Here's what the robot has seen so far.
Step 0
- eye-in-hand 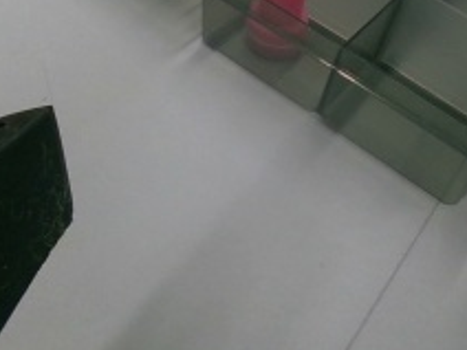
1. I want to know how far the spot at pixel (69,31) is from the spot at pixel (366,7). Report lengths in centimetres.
12.6 cm
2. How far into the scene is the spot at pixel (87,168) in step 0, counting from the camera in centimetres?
Around 17.3 cm.
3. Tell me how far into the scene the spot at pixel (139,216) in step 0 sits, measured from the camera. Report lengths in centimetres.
Estimated at 16.5 cm.
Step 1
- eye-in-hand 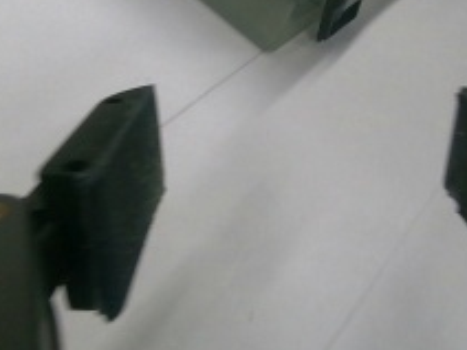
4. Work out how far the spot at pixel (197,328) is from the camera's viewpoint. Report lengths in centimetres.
Around 14.3 cm.
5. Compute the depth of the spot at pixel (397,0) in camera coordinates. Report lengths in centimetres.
Roughly 23.9 cm from the viewpoint.
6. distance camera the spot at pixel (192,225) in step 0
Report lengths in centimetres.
Maybe 16.5 cm.
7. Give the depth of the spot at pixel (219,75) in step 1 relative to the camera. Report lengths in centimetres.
Close to 19.2 cm.
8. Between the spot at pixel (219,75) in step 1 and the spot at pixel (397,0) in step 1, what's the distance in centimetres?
Close to 11.4 cm.
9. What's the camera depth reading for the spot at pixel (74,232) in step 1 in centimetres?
I'd estimate 8.1 cm.
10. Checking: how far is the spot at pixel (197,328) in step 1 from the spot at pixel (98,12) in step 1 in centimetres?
Best guess: 13.1 cm.
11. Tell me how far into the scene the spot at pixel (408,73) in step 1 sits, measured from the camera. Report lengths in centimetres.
Estimated at 21.4 cm.
